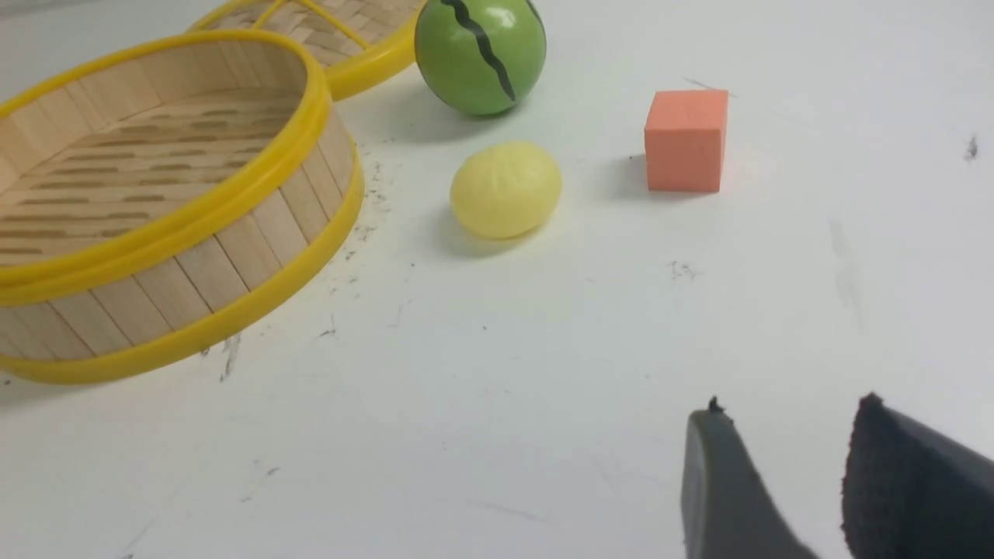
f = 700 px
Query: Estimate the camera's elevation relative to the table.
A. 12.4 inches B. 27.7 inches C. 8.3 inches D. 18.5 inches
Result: C
